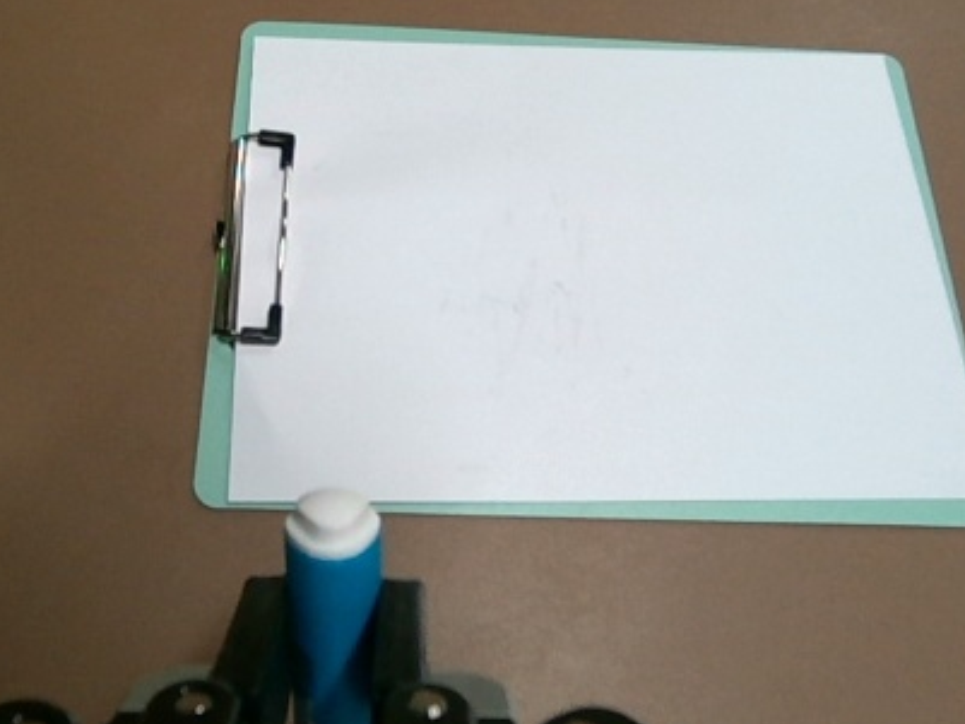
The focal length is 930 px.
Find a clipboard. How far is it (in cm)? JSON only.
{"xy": [542, 275], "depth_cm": 38.5}
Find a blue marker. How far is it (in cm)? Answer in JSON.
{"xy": [333, 527], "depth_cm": 14.2}
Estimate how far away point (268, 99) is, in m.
0.411
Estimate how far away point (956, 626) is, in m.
0.341
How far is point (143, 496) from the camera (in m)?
0.344
